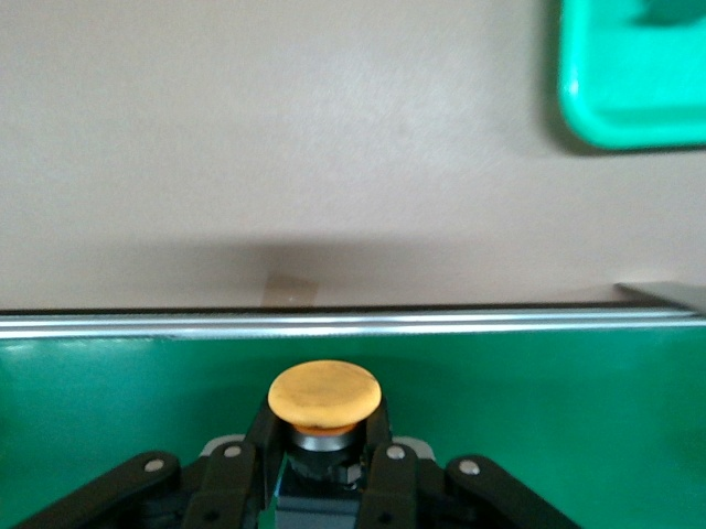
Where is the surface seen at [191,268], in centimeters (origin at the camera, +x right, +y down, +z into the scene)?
(-9.4, 0.1, 24.3)

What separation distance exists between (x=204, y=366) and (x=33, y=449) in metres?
0.08

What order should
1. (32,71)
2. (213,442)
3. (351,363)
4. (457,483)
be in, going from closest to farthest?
(457,483)
(213,442)
(351,363)
(32,71)

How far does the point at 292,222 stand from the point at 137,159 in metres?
0.09

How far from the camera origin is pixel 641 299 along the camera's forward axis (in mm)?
238

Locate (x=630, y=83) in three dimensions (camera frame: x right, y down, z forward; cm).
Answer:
(14.7, -9.8, 22.6)

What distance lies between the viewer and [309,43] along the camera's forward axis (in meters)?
0.22

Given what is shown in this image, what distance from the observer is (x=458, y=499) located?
0.339ft

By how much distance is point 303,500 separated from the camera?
0.457ft

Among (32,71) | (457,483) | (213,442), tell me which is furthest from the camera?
(32,71)

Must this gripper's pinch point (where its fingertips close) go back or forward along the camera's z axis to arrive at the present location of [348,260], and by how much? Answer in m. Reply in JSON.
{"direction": "forward", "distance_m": 0.079}

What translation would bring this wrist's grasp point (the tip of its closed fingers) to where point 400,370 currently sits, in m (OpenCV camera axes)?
(0.030, -0.016, 0.015)

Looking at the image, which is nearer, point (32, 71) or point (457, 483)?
point (457, 483)

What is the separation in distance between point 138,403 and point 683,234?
297 mm

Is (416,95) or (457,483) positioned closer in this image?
(457,483)

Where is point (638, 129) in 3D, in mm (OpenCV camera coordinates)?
(140, -68, 209)

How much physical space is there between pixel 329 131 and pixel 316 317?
0.350ft

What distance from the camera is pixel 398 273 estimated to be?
9.63 inches

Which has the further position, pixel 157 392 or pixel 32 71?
pixel 32 71

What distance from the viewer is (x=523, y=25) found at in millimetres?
221

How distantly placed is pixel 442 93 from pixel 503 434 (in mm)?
172

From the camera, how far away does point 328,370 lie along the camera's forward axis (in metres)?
0.16

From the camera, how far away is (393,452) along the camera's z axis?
11.7cm

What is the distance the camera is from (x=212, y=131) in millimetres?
230

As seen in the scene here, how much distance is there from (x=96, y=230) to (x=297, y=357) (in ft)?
0.49

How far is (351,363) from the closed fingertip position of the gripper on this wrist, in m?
0.03

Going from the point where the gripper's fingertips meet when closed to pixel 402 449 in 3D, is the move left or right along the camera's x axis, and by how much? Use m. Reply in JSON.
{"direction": "right", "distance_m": 0.024}
